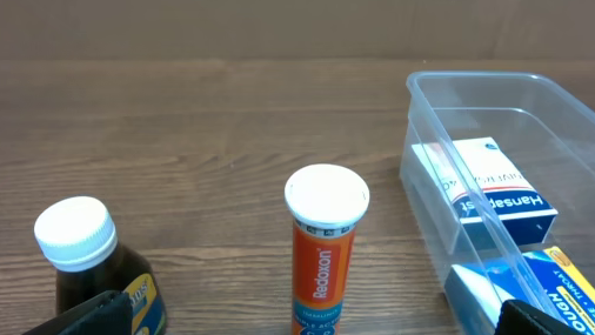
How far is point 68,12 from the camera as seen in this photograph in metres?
0.540

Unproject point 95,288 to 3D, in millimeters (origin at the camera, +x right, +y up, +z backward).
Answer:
(-96, -58, -182)

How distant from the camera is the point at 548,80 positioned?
325mm

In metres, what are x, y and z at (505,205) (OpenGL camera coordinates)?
(0.155, -0.028, -0.276)

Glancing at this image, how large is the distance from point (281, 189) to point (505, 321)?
0.274m

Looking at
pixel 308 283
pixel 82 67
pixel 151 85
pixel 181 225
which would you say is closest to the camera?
pixel 308 283

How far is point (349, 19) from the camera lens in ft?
1.878

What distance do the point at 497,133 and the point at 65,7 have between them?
1.872 feet

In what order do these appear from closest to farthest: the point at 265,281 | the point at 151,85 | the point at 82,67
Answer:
1. the point at 265,281
2. the point at 151,85
3. the point at 82,67

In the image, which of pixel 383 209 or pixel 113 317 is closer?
pixel 113 317

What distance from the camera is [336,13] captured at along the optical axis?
1.860 feet

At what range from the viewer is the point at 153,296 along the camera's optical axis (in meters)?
0.219

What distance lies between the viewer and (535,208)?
27.3cm

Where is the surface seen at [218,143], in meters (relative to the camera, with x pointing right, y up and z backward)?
(-0.084, 0.025, -0.412)

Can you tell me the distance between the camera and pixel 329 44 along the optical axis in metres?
0.593

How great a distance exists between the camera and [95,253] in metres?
0.172

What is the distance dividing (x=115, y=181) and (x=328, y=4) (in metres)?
0.384

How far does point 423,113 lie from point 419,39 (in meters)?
0.363

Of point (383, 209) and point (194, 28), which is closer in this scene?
point (383, 209)

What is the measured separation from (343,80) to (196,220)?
1.016ft

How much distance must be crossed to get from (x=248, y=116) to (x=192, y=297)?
0.244 metres

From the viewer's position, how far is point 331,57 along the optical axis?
1.981ft

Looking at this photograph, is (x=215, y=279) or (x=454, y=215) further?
(x=215, y=279)
